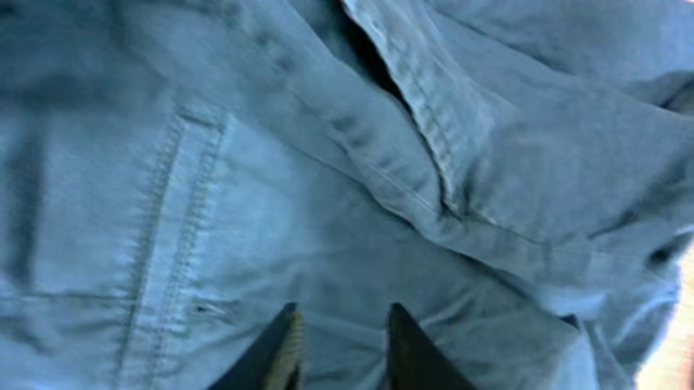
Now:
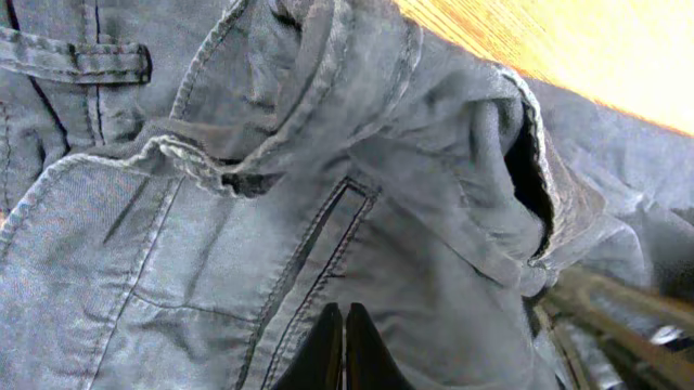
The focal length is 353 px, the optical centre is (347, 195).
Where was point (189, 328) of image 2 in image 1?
[35, 319]
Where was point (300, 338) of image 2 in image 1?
[188, 308]
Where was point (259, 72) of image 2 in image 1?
out of view
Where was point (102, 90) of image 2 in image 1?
out of view
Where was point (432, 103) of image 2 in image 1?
out of view
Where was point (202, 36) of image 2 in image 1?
out of view
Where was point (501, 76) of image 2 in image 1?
out of view
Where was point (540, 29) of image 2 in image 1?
out of view
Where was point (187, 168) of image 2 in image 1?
out of view
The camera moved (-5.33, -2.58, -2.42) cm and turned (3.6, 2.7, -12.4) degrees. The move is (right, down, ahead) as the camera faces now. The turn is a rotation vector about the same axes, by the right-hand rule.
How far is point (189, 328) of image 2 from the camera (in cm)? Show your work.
In image 1: (35, 319)
Lens distortion: small
With the camera's turn undone = (35, 319) rotated by (-3.6, -2.7, 12.4) degrees = (-26, 274)
Disparity in x = -26 - 189 = -215 px
Pixels from centre = -26 - 347 = -373 px
Depth = (focal length * move right - pixels from centre * move ahead) / disparity = (353 * (-5.33) - (-373) * (-2.42)) / (-215) = (-1881.49 - 902.66) / (-215) = -2784.15 / (-215) = 12.9 cm
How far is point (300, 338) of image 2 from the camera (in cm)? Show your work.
In image 1: (188, 308)
Lens distortion: small
With the camera's turn undone = (188, 308) rotated by (-3.6, -2.7, 12.4) degrees = (140, 295)
Disparity in x = 140 - 300 = -160 px
Pixels from centre = 140 - 347 = -207 px
Depth = (focal length * move right - pixels from centre * move ahead) / disparity = (353 * (-5.33) - (-207) * (-2.42)) / (-160) = (-1881.49 - 500.94) / (-160) = -2382.43 / (-160) = 14.9 cm
